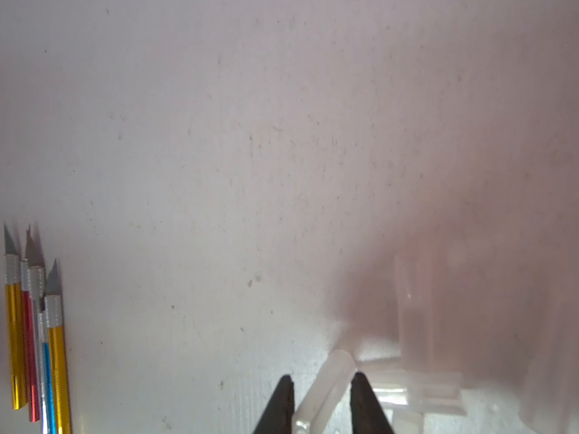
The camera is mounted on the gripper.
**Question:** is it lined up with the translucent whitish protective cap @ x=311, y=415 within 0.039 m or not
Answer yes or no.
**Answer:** yes

